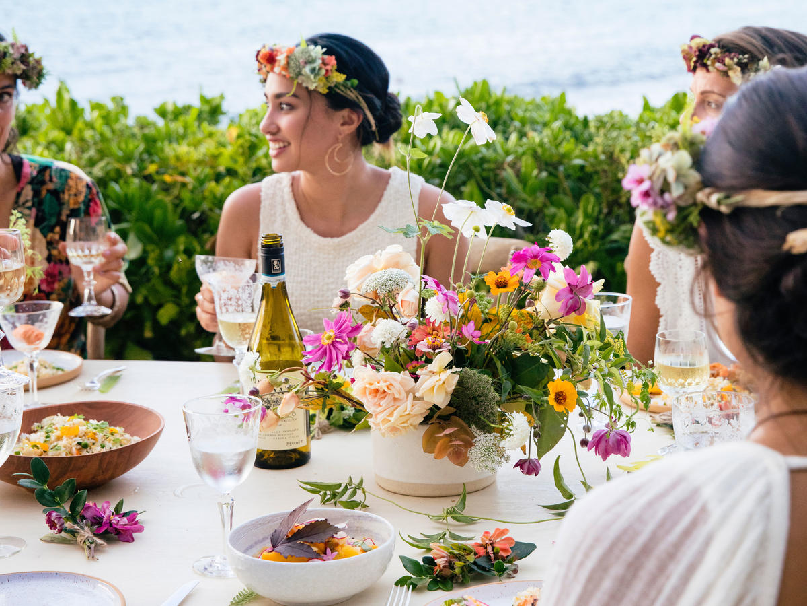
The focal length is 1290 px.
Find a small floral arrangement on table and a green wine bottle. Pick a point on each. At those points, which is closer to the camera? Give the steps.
Small floral arrangement on table: pixel (473, 341), depth ≈ 138.8 cm
Green wine bottle: pixel (278, 356), depth ≈ 166.3 cm
Compare the depths: 138.8 < 166.3
Answer: small floral arrangement on table
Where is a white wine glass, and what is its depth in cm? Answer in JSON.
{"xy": [221, 456], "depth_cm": 127.5}
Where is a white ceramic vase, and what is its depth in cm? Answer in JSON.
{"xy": [420, 468], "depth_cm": 143.8}
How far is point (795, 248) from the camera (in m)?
1.00
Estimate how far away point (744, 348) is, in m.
1.05
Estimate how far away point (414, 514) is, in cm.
141.3
